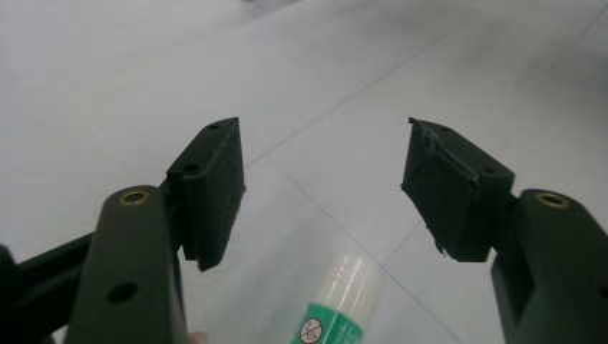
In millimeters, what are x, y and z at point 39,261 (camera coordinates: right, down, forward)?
(-58, 20, 68)

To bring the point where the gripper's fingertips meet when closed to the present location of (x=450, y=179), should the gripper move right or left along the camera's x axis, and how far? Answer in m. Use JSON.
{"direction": "right", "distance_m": 0.036}

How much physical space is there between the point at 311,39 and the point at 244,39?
5.6 centimetres

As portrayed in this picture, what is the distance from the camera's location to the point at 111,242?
0.210ft

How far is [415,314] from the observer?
0.151 meters

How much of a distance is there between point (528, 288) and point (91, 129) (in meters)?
0.213

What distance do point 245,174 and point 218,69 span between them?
0.091 m

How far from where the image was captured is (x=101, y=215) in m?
0.071

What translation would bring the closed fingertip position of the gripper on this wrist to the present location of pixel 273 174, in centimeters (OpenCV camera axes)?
(-2.3, 0.6, 7.5)

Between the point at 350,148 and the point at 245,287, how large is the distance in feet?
0.347

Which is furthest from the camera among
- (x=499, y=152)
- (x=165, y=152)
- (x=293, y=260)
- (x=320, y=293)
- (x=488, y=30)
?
(x=488, y=30)

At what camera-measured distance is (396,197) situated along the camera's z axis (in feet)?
0.613

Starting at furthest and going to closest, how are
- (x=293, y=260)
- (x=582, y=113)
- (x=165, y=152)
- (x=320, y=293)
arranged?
1. (x=582, y=113)
2. (x=165, y=152)
3. (x=293, y=260)
4. (x=320, y=293)

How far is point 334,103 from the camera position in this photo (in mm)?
222

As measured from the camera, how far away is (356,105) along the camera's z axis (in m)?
0.224

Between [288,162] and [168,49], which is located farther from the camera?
[168,49]

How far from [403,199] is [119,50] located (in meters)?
0.219

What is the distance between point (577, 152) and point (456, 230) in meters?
0.226

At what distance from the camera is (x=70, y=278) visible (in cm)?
6.6

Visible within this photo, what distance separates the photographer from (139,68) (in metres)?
0.213

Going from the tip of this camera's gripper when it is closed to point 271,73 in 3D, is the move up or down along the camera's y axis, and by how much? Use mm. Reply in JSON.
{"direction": "up", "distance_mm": 68}

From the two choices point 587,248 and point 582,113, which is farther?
point 582,113

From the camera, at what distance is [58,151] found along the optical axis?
17.0 cm

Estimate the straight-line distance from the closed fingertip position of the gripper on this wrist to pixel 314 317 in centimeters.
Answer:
6.4

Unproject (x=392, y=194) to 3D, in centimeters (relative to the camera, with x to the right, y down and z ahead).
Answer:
(5.3, 1.3, 18.7)

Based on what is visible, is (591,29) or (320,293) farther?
(591,29)

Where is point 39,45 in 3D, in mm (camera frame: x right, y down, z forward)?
(-180, -87, 210)
